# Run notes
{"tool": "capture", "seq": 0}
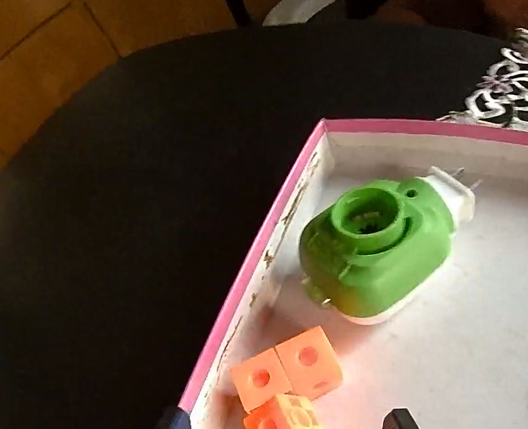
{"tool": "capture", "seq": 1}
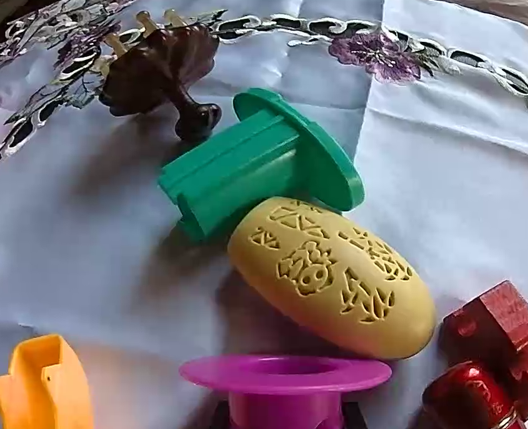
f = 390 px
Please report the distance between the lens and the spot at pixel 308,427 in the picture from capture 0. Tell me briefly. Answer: Approximately 0.117m.
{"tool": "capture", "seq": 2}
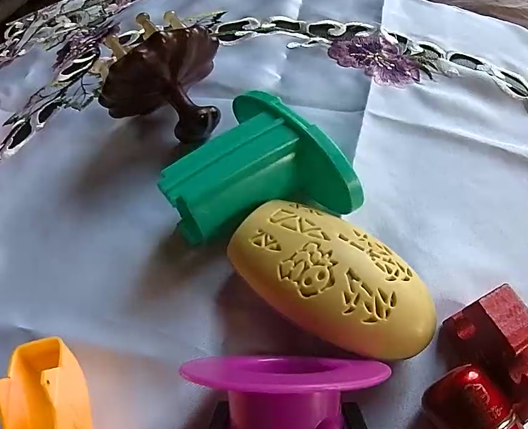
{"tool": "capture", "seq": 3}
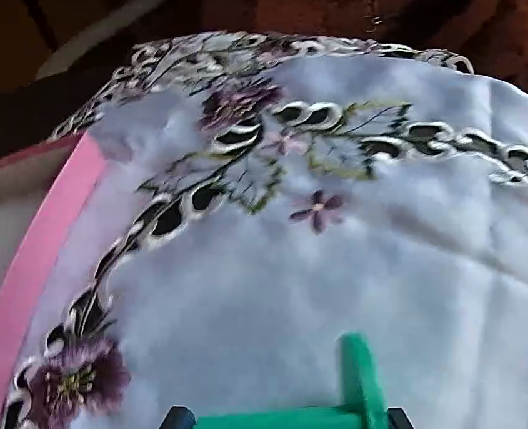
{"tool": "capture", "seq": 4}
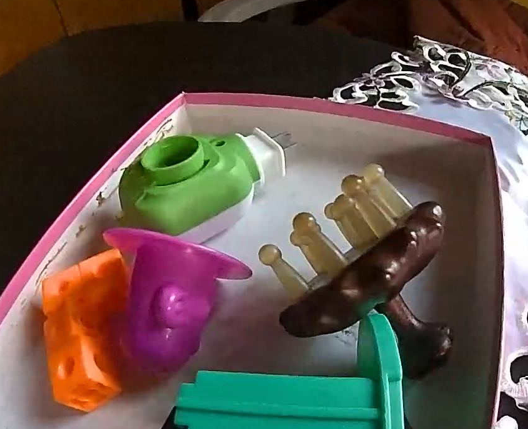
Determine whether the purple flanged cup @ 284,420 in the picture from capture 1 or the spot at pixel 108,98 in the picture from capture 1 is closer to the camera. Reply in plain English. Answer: The purple flanged cup @ 284,420 in the picture from capture 1, I think.
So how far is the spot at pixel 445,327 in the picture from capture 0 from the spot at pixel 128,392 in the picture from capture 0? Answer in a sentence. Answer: The distance is about 0.158m.
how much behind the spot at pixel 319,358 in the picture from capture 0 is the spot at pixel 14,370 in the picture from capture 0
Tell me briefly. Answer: Something like 0.092m.
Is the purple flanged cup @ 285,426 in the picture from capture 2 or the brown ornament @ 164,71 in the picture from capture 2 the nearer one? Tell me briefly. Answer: the purple flanged cup
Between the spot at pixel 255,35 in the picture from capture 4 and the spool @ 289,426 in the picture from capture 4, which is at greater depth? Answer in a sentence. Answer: The spot at pixel 255,35 in the picture from capture 4 is the farther one.
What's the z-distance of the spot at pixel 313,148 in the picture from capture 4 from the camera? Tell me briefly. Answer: 0.221m.
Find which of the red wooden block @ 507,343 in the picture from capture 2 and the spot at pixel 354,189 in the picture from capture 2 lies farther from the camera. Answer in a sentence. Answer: The spot at pixel 354,189 in the picture from capture 2 is more distant.
